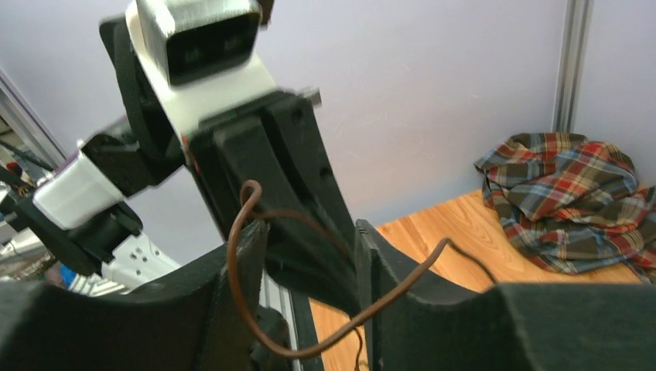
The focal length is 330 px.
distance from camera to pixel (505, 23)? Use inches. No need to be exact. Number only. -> 26
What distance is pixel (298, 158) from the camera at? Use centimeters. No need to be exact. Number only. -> 16
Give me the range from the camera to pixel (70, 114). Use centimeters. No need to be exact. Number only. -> 57
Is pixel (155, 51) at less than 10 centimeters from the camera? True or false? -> false
